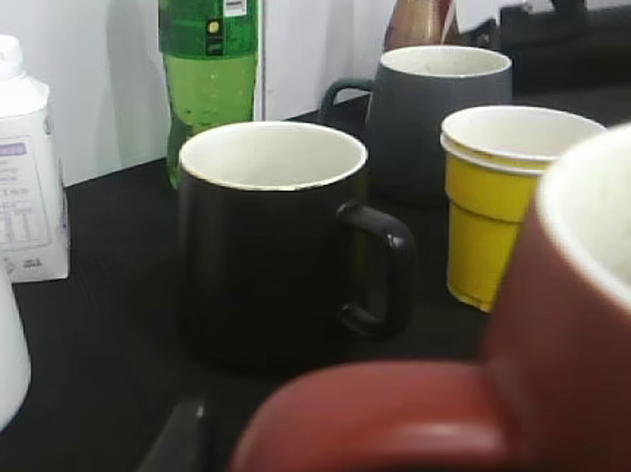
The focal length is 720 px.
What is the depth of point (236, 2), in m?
0.423
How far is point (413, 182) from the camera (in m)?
0.450
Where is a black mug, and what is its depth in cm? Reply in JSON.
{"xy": [275, 217], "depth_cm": 27.9}
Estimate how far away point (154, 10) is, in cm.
49.6
